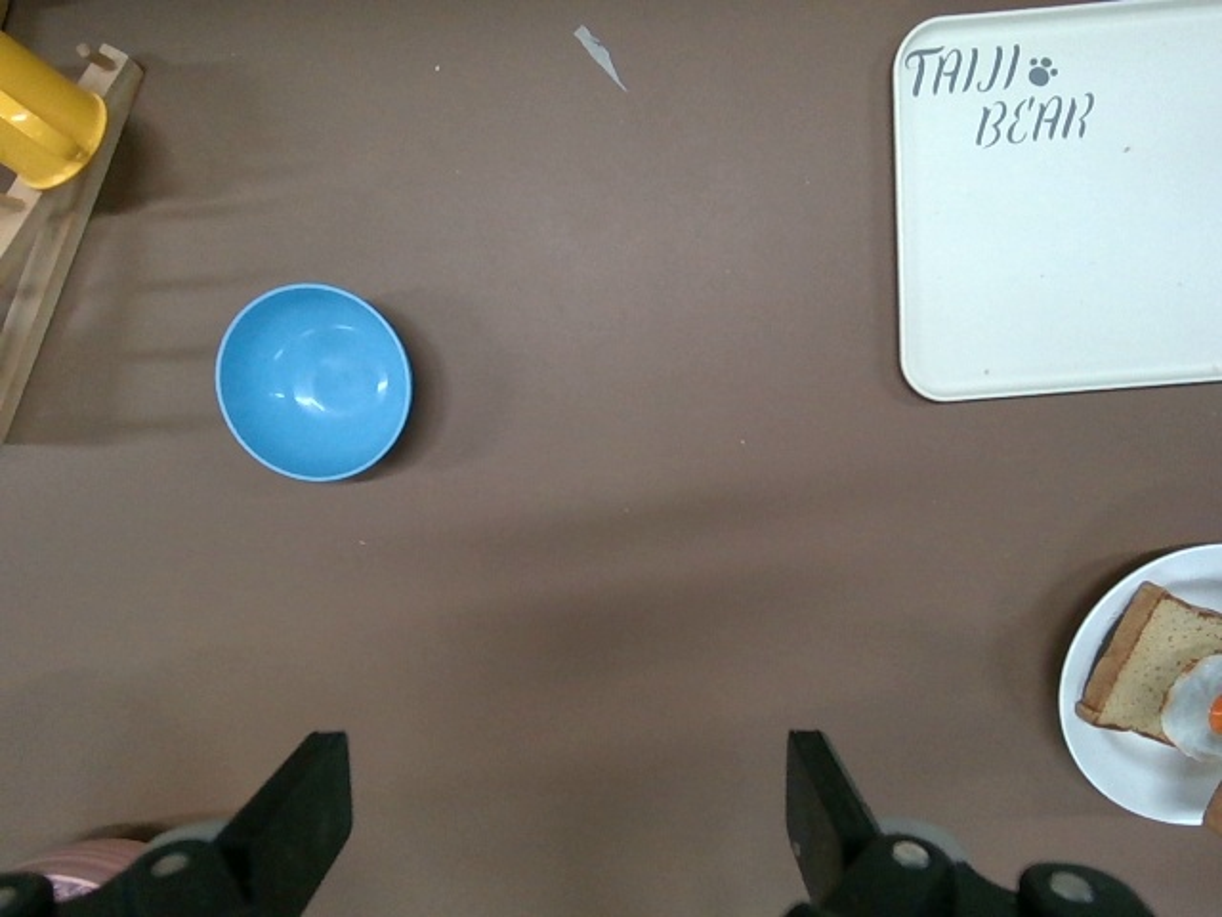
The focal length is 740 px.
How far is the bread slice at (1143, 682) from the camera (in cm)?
54.9
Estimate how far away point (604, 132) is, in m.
0.53
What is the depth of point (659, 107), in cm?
52.6
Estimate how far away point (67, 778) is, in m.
0.60
